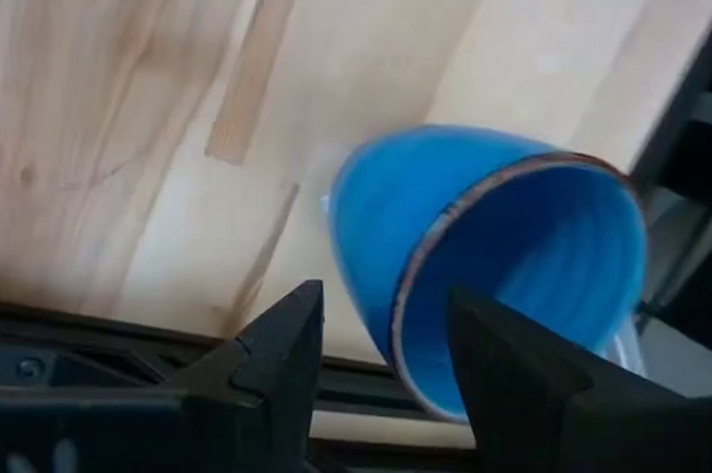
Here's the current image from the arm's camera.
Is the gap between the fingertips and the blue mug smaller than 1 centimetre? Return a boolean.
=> false
